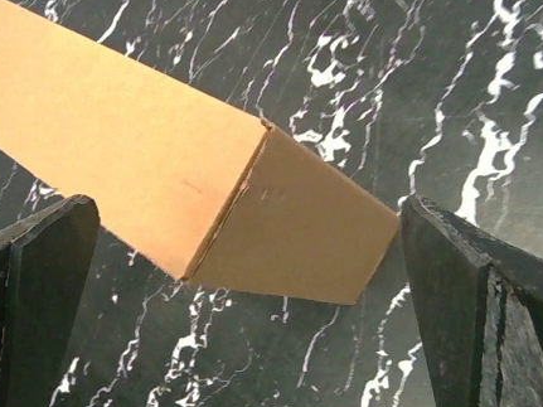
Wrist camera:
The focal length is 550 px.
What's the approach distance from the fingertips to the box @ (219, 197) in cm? Approx. 2.2 centimeters.
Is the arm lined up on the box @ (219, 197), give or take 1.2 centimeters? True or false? false
